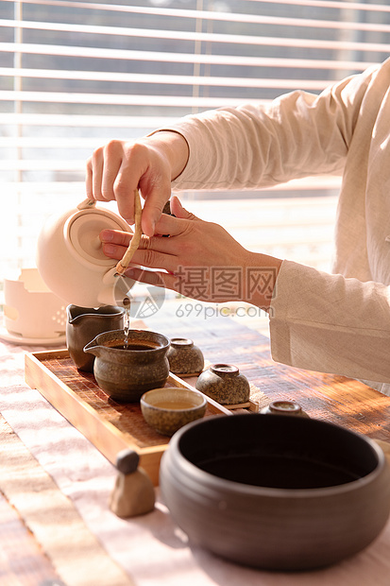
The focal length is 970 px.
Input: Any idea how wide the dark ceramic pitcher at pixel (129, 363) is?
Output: The dark ceramic pitcher at pixel (129, 363) measures 3.4 inches across.
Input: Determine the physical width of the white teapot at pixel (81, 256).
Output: The real-world width of the white teapot at pixel (81, 256) is close to 4.9 inches.
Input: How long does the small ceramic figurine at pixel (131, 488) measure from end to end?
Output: Along its longest axis, the small ceramic figurine at pixel (131, 488) measures 2.6 inches.
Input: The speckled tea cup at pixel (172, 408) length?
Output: The estimated length of the speckled tea cup at pixel (172, 408) is 2.8 inches.
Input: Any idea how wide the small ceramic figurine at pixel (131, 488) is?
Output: Width-wise, the small ceramic figurine at pixel (131, 488) comes in at 1.5 inches.
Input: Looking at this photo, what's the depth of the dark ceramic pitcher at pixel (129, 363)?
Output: The z-distance from the camera to the dark ceramic pitcher at pixel (129, 363) is 43.9 inches.
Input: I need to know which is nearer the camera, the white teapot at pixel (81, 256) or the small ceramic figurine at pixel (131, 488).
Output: Measured from the camera, the closer of the white teapot at pixel (81, 256) and the small ceramic figurine at pixel (131, 488) is the small ceramic figurine.
